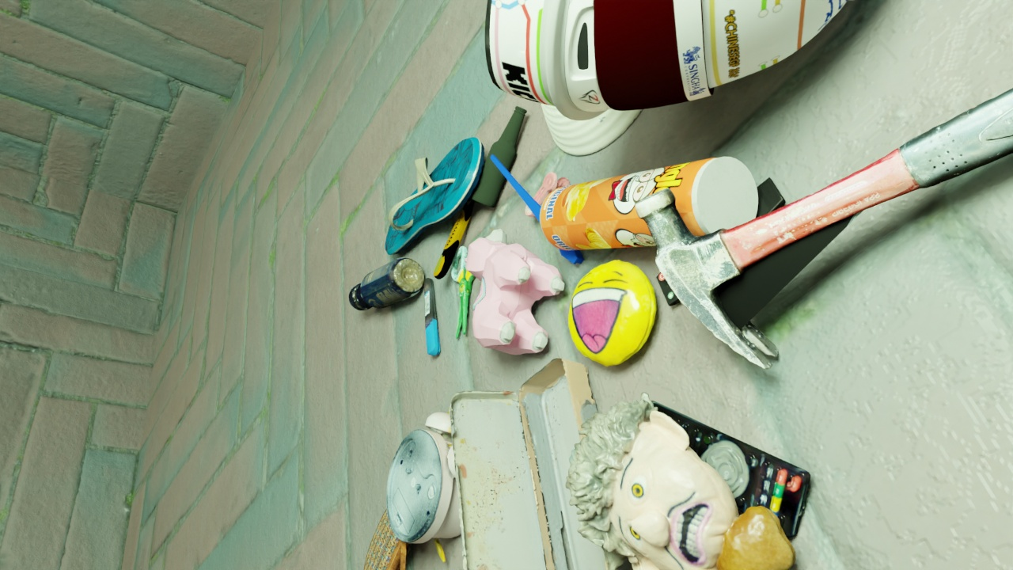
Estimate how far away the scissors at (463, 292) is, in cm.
89.7
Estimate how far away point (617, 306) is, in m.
0.62
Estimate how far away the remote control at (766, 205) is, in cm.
57.5
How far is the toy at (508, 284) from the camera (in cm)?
76.9
